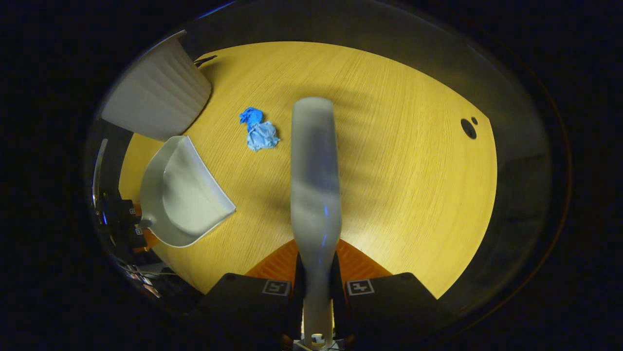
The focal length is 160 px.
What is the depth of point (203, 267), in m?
0.195
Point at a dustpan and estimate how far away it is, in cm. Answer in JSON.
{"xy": [179, 197], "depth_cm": 20.7}
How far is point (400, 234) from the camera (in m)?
0.177
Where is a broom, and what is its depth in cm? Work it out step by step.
Position in the image: (314, 181)
Endpoints: (291, 225), (341, 222)
Apparent size = sqrt((341 - 291)^2 + (225 - 222)^2) = 50 px
True size ≈ 3.6 cm
Distance = focal length * true size / apparent size = 160 * 3.6 / 50 = 11.5 cm
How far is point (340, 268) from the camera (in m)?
0.089
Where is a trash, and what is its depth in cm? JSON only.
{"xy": [259, 131], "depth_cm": 18.7}
